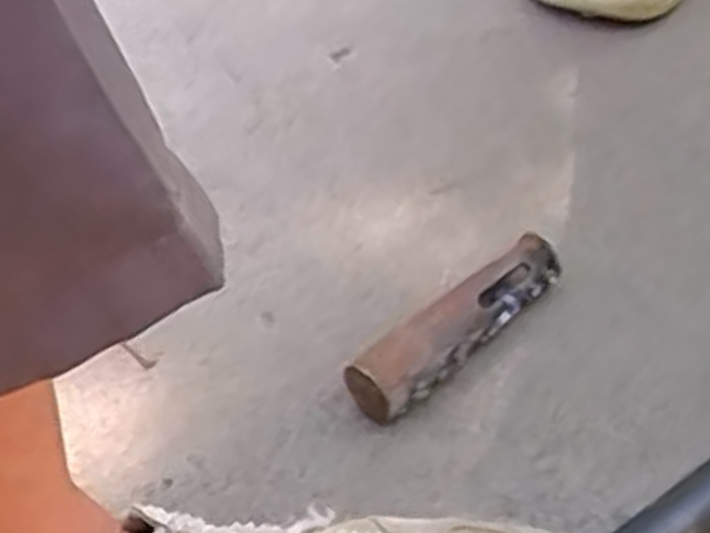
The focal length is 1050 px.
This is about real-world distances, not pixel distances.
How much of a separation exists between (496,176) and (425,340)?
159mm

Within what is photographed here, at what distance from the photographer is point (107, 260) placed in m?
0.176

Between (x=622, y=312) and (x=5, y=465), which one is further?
(x=622, y=312)

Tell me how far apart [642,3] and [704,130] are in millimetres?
136

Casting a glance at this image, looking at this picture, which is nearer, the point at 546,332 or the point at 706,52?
the point at 546,332

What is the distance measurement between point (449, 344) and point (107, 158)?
1.059 ft

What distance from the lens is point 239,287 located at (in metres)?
0.560

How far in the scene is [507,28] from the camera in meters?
0.715

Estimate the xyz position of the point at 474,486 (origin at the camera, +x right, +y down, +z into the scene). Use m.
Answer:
(0.052, 0.096, 0.449)

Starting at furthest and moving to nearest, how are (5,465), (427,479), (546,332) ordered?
(546,332)
(427,479)
(5,465)

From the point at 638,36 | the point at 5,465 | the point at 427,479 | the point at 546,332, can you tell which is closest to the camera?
the point at 5,465

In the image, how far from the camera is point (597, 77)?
656 mm

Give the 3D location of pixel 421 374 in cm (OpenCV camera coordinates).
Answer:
(2.9, 4.8, 46.2)

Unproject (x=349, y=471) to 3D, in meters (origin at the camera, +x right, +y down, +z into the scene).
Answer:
(-0.003, 0.091, 0.461)

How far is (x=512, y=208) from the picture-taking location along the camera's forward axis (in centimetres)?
56.7

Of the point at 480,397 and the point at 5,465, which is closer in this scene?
the point at 5,465

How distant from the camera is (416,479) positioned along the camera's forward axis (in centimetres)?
45.2

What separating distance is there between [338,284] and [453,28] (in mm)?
225

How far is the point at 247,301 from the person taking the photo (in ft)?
1.802

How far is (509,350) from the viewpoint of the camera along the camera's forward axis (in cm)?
49.6

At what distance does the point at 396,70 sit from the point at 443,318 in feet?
0.858

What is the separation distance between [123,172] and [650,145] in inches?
17.89

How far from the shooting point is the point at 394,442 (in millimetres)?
468
